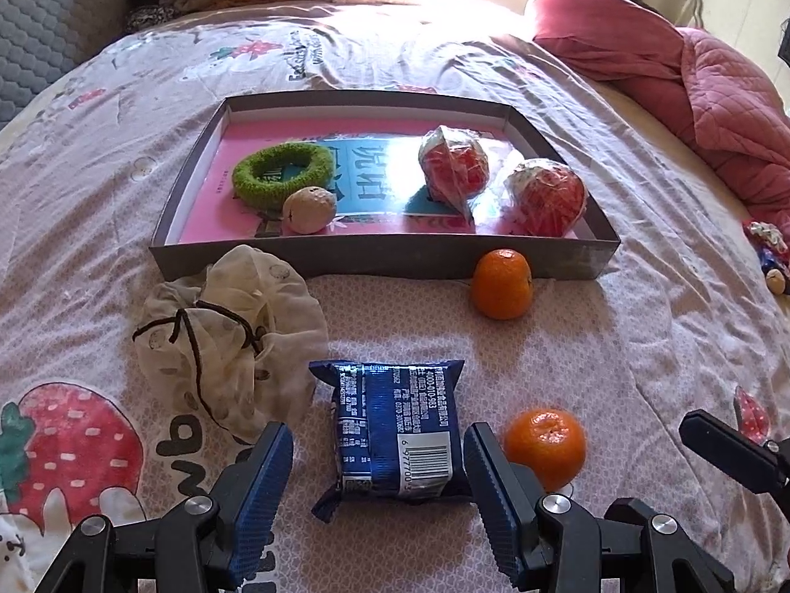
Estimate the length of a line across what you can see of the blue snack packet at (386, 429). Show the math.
Real span ~ 5.5 cm
Edge pixels: (380, 363), (394, 500)
Apparent span = sqrt((394 - 380)**2 + (500 - 363)**2) = 138 px
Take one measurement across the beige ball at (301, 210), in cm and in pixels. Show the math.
Real span ~ 3.3 cm
Edge pixels: (282, 210), (336, 210)
Apparent span = 336 - 282 = 54 px
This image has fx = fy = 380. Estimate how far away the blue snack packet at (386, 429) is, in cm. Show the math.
Distance from the camera = focal length * real span / apparent span = 380 * 5.5 / 138 = 15.1 cm
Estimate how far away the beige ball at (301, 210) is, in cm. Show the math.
Distance from the camera = focal length * real span / apparent span = 380 * 3.3 / 54 = 23.2 cm
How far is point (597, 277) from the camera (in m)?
0.25
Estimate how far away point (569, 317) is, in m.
0.22
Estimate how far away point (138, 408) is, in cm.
15.5
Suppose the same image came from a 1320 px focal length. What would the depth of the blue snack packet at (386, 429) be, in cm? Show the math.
Distance from the camera = focal length * real span / apparent span = 1320 * 5.5 / 138 = 52.6 cm
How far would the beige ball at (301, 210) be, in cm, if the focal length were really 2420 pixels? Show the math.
Distance from the camera = focal length * real span / apparent span = 2420 * 3.3 / 54 = 147.9 cm
